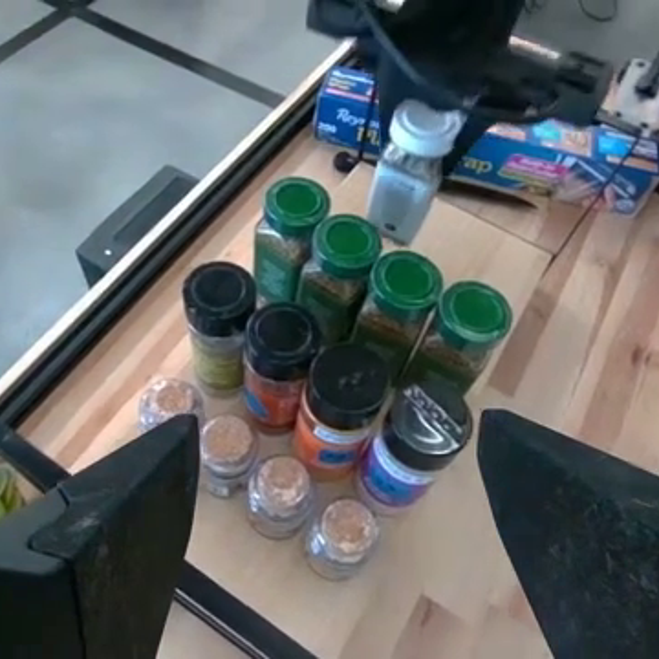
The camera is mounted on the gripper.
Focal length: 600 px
Left or right: where is the silver-lidded spice jar at (279, 484) relative to the jaws?
left

Given the gripper's current pointing direction, how far ahead of the fingertips is the silver-lidded spice jar at (279, 484)? Measure in centimeters.
The silver-lidded spice jar at (279, 484): 19.5 cm.

in the cam frame, jaws up or down toward the silver-lidded spice jar at (279, 484)
Move down in the image.

